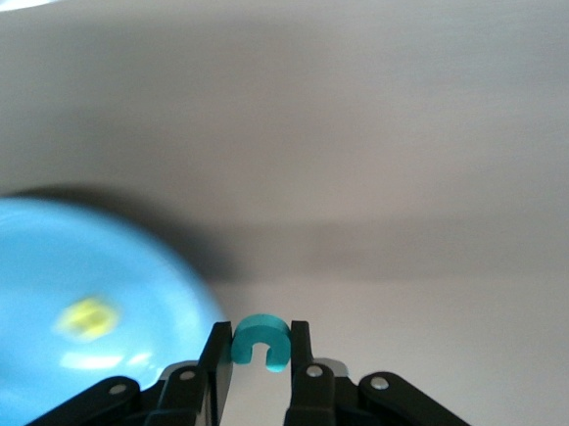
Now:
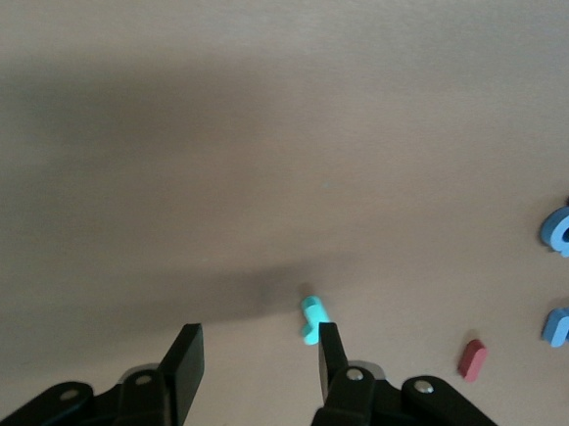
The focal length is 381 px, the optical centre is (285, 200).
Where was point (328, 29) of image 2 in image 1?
out of view
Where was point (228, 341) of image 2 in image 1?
[551, 372]
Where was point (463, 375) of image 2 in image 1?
out of view
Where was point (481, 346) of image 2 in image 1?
out of view
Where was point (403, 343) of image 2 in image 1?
out of view
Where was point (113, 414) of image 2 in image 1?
on the gripper
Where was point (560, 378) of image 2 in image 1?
out of view
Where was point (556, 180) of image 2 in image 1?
out of view
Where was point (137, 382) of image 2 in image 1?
on the gripper
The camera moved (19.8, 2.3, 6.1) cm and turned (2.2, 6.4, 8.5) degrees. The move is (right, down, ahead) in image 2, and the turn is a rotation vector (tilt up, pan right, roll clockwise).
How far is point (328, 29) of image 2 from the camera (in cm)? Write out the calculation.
In image 1: out of view, so can't triangulate
Depth: about 15.4 cm
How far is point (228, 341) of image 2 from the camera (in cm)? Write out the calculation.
In image 1: (551, 372)
Lens distortion: small
Corrected for the turn = (551, 372) rotated by (-2.2, -6.4, -8.5) degrees = (517, 341)
Shift in x = 517 - 228 = 289 px
Pixels from centre = 517 - 285 = 232 px
Depth = (focal length * move right - pixels from centre * move ahead) / shift = (381 * 19.8 - 232 * 6.1) / 289 = (7543.8 - 1415.2) / 289 = 6128.6 / 289 = 21.2 cm
